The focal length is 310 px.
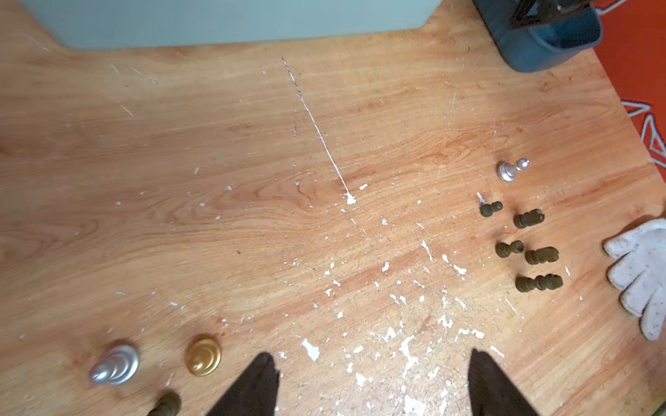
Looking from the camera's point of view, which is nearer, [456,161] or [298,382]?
[298,382]

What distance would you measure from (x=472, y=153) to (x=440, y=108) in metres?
0.07

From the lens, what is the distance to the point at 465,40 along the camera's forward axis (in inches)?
16.96

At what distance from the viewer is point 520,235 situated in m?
0.37

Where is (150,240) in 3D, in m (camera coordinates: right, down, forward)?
(-0.154, 0.025, 0.287)

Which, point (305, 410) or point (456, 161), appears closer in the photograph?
point (305, 410)

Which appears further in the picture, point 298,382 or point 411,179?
point 411,179

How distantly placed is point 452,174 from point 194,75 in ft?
1.01

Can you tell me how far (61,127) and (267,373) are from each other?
1.036ft

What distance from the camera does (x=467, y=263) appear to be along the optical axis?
34.0 cm

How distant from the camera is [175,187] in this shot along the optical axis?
301mm

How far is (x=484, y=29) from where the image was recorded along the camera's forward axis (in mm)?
447

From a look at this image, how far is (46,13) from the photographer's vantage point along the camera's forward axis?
25.6 cm

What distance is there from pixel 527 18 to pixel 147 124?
1.489ft

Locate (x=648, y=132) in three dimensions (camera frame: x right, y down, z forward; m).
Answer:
(0.588, -0.132, 0.500)

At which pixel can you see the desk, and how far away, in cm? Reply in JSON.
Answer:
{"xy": [209, 155], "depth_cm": 31.4}

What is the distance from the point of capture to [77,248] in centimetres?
27.5

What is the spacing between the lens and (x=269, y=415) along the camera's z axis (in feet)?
0.32
